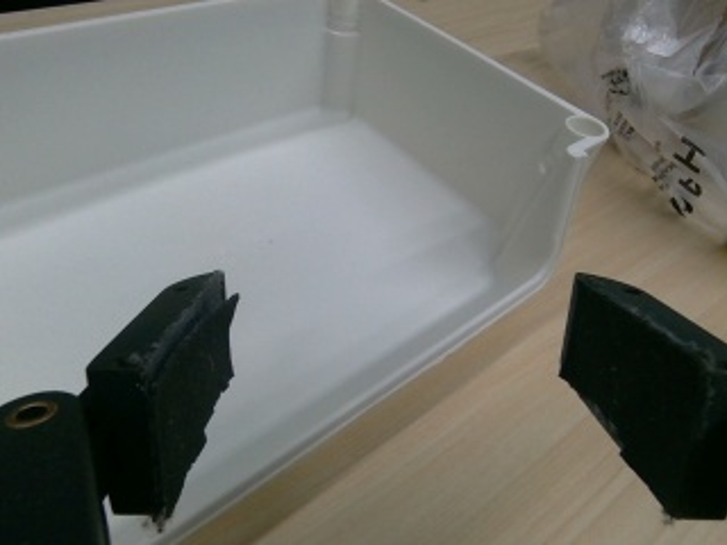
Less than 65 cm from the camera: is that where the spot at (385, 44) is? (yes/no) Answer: Yes.
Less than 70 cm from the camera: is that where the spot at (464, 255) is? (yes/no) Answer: Yes.
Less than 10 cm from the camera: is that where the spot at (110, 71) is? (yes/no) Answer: No.
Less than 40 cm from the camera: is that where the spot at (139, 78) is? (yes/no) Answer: Yes.
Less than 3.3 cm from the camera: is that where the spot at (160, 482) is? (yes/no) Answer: No.
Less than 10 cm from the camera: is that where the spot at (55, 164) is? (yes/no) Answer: No.
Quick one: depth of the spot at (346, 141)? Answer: Close to 32.6 cm.
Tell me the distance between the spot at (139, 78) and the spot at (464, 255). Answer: Around 19.6 cm.
